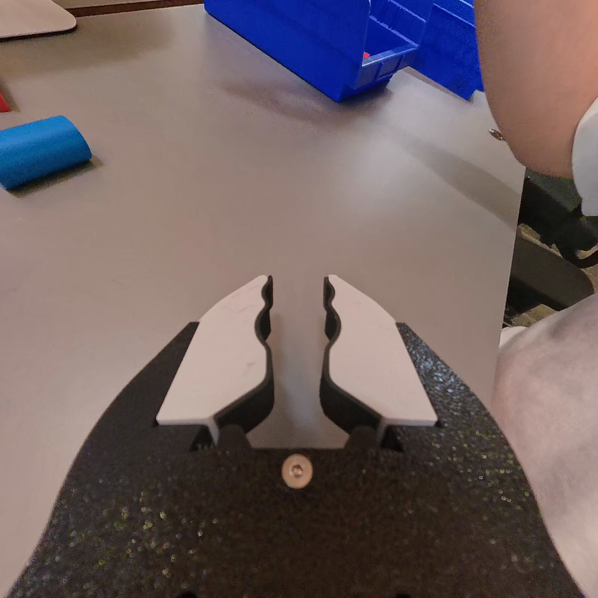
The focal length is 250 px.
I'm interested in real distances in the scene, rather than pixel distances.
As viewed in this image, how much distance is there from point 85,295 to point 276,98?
12.80 inches

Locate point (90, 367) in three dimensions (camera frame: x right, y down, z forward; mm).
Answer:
(-117, 39, 141)

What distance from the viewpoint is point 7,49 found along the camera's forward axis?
0.242 m

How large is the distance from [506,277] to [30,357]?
40.0cm

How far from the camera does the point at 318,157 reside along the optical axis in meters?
0.289

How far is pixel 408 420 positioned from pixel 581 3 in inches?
13.84

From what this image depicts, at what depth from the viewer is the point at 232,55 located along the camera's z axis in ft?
1.147

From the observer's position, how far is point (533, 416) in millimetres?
189

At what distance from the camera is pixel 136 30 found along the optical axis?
1.040 ft

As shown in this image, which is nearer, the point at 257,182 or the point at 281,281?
the point at 281,281

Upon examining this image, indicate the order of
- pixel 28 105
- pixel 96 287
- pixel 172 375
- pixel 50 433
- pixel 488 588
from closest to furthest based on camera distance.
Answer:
pixel 488 588 < pixel 172 375 < pixel 50 433 < pixel 96 287 < pixel 28 105

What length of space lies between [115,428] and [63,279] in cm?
15.2

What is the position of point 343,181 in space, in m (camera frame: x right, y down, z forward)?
(0.050, -0.132, 0.281)

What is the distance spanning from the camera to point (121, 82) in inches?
10.35

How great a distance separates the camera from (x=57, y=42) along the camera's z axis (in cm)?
26.6

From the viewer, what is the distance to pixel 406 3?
1.282 ft

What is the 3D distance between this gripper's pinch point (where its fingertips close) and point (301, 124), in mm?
267

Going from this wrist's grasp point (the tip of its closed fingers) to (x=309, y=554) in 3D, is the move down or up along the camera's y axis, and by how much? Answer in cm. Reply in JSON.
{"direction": "down", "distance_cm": 5.1}

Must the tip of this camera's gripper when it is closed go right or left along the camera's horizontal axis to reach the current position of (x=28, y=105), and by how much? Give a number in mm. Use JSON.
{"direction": "left", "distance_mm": 234}

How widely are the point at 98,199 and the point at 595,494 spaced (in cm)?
37.8

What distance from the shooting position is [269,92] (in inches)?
12.89

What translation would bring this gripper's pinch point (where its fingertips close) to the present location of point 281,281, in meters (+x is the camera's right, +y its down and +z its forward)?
(-0.013, -0.003, 0.057)

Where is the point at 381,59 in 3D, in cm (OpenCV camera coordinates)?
(11.3, -32.8, 34.3)

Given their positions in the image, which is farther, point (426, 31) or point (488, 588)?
point (426, 31)

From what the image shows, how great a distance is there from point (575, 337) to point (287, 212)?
271 mm

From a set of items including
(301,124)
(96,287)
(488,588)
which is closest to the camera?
(488,588)

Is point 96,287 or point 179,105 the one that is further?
point 179,105
